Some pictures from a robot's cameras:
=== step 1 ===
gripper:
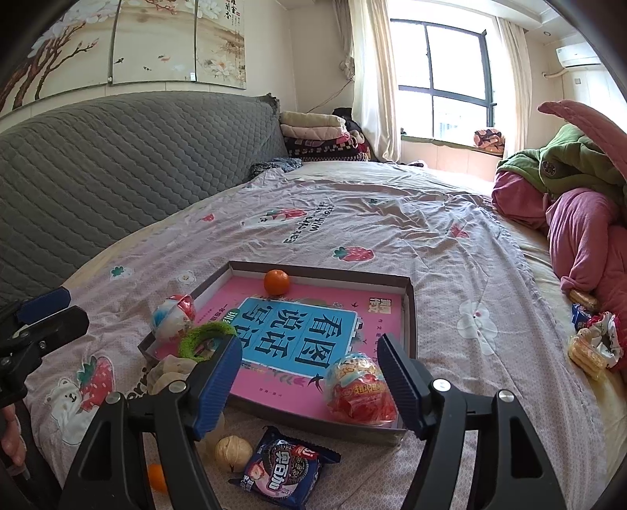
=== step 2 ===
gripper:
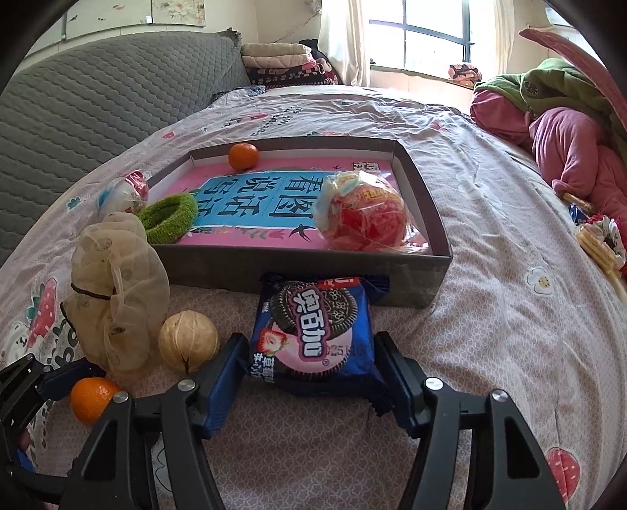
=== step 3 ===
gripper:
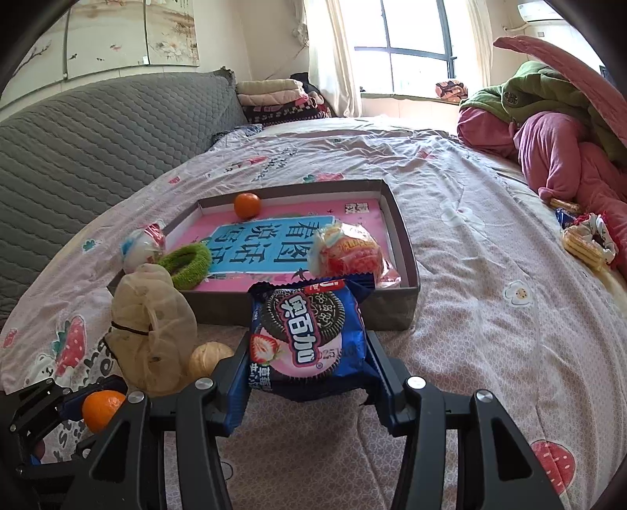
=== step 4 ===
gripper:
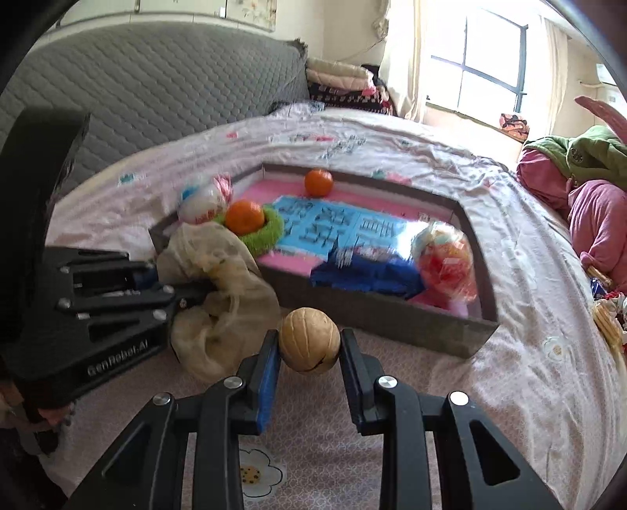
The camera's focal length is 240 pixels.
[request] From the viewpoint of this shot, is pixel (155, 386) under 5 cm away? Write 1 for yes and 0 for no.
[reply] 0
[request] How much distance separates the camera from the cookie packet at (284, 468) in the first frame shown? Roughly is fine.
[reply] about 13 cm
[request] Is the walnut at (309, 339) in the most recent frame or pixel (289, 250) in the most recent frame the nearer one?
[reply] the walnut at (309, 339) in the most recent frame
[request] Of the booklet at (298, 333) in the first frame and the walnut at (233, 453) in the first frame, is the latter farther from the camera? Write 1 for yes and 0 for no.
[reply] 0
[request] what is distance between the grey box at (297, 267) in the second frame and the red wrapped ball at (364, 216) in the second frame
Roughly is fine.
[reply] about 4 cm
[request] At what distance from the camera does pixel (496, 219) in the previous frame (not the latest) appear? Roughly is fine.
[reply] about 26 cm
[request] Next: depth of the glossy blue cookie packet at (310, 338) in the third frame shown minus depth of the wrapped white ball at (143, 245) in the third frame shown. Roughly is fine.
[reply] about -12 cm
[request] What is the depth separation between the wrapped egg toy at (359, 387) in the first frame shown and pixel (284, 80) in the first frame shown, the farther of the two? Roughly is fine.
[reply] about 177 cm
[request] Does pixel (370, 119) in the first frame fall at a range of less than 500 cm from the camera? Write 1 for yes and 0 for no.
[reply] 1
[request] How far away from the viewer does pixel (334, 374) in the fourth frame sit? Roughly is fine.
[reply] about 13 cm
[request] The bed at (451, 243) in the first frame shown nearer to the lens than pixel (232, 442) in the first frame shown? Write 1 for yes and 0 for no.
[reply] 0
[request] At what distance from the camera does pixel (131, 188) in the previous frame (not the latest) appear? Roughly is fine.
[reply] about 69 cm
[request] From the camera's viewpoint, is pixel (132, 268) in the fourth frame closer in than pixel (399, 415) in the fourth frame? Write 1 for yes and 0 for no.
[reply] 0
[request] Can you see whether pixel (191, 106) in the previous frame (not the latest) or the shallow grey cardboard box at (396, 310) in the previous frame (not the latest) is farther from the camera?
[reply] pixel (191, 106) in the previous frame (not the latest)
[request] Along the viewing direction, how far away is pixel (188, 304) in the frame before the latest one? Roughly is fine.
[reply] about 14 cm
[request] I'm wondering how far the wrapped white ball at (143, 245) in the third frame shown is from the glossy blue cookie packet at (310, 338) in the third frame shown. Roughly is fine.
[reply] about 22 cm
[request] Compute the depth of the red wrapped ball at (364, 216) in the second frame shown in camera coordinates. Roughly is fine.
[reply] about 11 cm
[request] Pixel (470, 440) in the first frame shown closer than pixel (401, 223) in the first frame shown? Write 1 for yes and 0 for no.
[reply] 1
